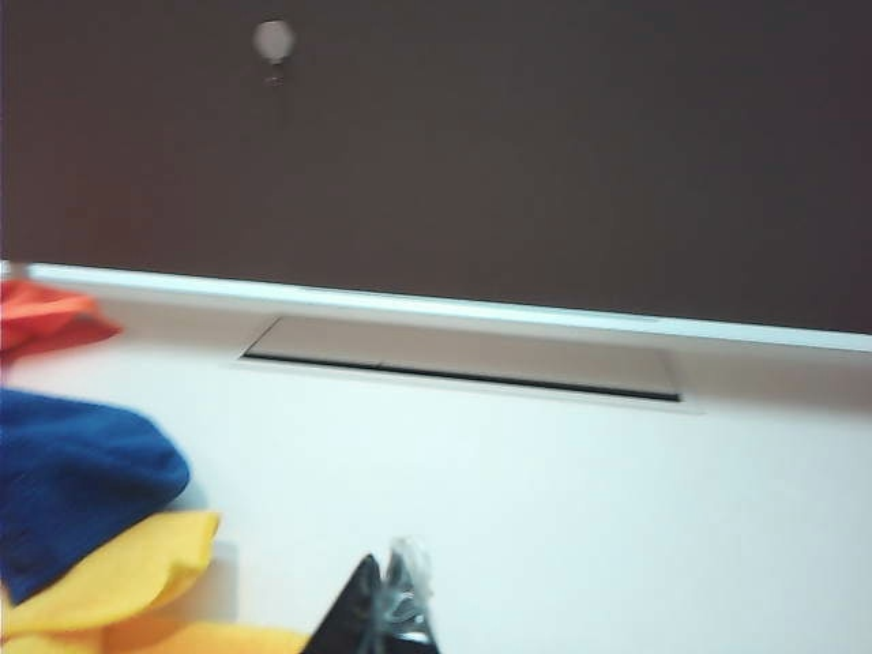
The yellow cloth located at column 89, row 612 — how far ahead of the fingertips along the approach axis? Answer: 8.9 cm
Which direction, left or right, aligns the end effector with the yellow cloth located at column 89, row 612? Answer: left
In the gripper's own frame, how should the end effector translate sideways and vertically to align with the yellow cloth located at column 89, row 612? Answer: 13.7 cm to the left, then 14.9 cm down
